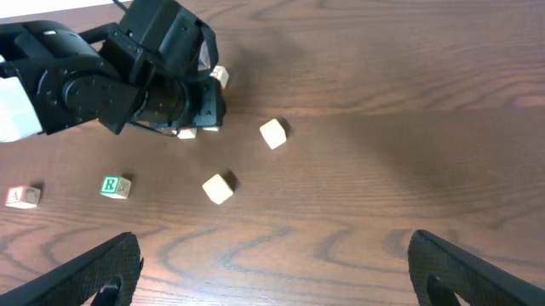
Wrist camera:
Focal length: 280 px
The cube at pixel 218,190 is roughly 3.4 cm across.
In this image, the depth of the block at pixel 116,184 is roughly 43.8 cm.
The scene depth at the cube at pixel 218,190 is 40.7 cm.
